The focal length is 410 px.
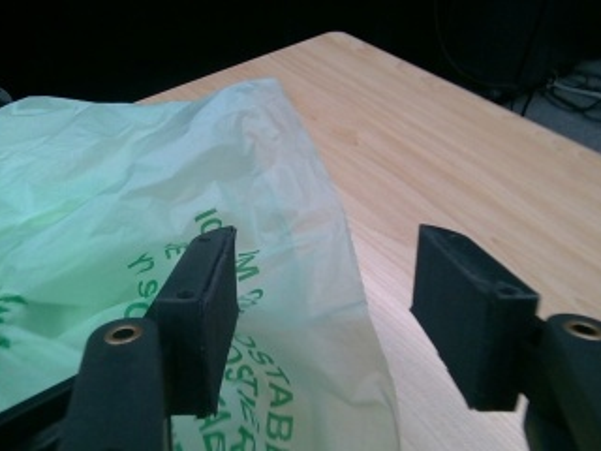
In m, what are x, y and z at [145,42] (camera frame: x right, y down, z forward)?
(-0.441, -0.520, 1.143)

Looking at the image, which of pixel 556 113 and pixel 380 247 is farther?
pixel 556 113

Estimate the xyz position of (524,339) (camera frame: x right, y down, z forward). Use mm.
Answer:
(38, 19, 70)

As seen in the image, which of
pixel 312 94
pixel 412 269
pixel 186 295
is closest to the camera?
pixel 186 295

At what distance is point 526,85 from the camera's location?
1.560m

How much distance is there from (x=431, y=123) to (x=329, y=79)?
154 mm

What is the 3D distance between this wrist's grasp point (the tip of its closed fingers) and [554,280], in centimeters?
28.7

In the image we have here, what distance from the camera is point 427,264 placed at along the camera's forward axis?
94 millimetres

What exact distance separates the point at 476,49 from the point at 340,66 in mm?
1139

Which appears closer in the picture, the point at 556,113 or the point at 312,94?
the point at 312,94

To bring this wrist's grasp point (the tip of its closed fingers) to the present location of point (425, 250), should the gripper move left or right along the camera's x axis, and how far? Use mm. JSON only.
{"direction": "right", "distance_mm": 23}

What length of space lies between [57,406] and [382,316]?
0.879 feet

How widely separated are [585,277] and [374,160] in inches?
8.27

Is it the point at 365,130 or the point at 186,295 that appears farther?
the point at 365,130

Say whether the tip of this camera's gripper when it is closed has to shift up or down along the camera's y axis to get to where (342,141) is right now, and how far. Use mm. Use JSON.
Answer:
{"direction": "up", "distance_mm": 99}

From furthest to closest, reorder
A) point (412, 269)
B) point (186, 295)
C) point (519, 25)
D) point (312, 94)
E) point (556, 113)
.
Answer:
point (556, 113)
point (519, 25)
point (312, 94)
point (412, 269)
point (186, 295)

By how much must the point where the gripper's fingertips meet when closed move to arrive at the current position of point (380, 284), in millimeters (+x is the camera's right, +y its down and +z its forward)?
(57, 40, 212)

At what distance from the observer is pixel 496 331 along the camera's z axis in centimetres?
7.0

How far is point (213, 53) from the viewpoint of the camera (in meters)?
1.289

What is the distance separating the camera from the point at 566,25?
1450 mm

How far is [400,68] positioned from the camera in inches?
22.01

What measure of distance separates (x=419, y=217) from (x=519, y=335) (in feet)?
1.023

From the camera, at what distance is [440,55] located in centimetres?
150.0

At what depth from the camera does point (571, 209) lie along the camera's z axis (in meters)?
0.374

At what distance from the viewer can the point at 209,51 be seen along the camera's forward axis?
128.1cm

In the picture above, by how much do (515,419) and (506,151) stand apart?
0.278 metres

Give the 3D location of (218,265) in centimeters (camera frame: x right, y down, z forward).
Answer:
(-1.7, 0.8, 8.3)
